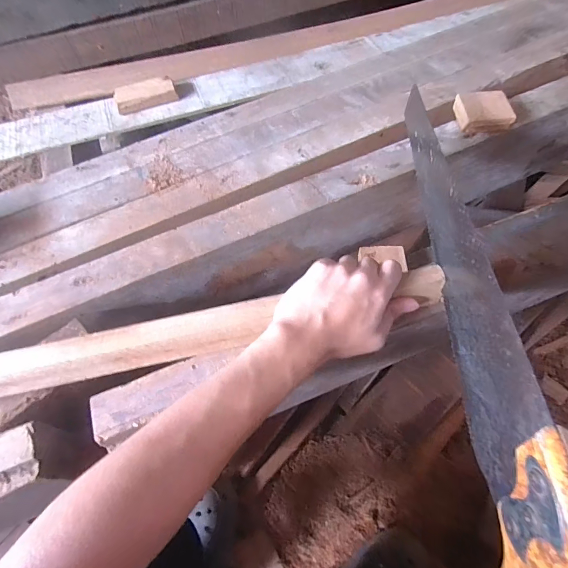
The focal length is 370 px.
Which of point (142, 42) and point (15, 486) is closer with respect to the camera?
point (15, 486)

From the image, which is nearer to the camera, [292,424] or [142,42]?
[292,424]

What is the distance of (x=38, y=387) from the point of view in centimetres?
35.4

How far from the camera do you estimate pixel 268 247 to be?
470mm

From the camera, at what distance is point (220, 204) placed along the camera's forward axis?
46.6cm

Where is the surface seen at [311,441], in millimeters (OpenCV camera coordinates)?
(49, 283, 668)

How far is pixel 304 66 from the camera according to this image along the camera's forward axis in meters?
0.83

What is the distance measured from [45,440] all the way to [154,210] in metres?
0.27

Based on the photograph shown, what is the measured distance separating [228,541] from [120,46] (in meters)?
1.09

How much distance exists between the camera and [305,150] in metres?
0.49

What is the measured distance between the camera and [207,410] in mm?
255

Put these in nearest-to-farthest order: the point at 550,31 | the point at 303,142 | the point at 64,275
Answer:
the point at 64,275
the point at 303,142
the point at 550,31

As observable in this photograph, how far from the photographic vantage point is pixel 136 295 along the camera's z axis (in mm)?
432

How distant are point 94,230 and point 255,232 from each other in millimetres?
197

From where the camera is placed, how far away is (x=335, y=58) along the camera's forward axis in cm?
83.0

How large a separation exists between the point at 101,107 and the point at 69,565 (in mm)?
849

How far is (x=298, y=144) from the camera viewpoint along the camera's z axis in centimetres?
50.0

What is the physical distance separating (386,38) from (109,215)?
0.79 metres

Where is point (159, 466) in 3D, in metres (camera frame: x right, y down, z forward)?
(-0.077, 0.112, 0.228)

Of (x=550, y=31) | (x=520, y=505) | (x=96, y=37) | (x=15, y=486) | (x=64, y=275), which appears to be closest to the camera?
(x=520, y=505)

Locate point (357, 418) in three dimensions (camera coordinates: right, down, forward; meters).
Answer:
(0.136, 0.248, 0.686)

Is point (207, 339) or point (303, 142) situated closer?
point (207, 339)

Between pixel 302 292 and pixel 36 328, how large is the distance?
291 millimetres
